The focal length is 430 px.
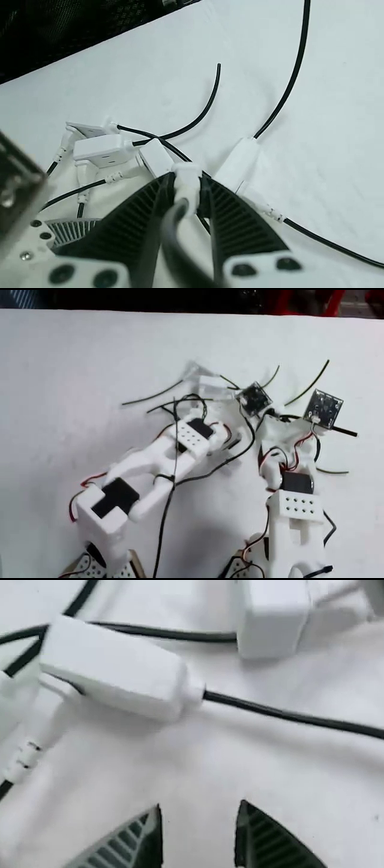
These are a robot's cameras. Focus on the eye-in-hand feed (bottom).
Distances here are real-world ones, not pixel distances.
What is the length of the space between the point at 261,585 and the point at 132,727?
0.06 metres

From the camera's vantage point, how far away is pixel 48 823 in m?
0.14

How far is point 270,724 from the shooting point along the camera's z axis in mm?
137

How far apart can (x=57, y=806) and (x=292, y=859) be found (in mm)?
78

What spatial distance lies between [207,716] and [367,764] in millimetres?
51

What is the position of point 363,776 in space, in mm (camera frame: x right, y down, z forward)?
(52, 16, 134)

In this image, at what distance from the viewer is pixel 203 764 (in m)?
0.14

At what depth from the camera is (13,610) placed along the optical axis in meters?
0.15

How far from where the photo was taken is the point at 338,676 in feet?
0.45

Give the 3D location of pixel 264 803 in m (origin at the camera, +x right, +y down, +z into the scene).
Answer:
(0.023, 0.025, 0.137)

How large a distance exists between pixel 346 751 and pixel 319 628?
1.55 inches

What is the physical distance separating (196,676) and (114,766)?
4.0 centimetres

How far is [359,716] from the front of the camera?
0.445 ft

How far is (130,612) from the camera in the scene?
14.6 cm

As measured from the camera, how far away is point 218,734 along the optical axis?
0.14 meters

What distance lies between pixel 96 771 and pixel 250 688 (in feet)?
0.19

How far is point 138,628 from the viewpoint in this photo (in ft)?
0.47

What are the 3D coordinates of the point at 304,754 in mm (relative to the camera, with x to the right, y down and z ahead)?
(35, 10, 136)
